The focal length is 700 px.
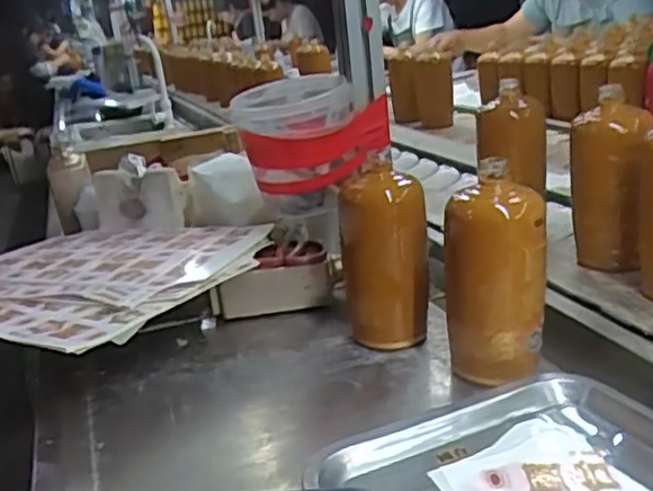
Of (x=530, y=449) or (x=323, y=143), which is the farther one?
(x=323, y=143)

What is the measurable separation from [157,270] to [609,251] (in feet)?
1.596

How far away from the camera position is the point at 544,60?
70.66 inches

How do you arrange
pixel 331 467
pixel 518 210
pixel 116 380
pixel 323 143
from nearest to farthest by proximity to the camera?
pixel 331 467, pixel 518 210, pixel 116 380, pixel 323 143

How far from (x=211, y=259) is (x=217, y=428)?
0.723 feet

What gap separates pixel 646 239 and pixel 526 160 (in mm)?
252

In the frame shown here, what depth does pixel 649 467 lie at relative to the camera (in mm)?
478

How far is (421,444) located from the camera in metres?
0.523

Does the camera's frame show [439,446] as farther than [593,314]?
No

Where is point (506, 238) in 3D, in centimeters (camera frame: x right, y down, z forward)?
(15.4, -0.6, 59.7)

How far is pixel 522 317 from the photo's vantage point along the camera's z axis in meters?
0.600

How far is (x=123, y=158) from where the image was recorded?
1.148 m

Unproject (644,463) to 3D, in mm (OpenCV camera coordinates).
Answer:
(220, 150, 482)

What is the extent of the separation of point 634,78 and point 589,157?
32.29 inches

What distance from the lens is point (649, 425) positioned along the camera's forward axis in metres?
0.519

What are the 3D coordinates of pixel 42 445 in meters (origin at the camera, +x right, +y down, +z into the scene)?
(-0.236, 0.166, 0.578)

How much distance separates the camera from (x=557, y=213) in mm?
938

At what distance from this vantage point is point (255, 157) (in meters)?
0.804

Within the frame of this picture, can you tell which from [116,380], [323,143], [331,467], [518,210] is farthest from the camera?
[323,143]

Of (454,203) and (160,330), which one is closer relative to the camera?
(454,203)

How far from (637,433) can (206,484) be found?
12.69 inches

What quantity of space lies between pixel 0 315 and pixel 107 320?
0.417 feet

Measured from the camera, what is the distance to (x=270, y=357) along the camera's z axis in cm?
70.1
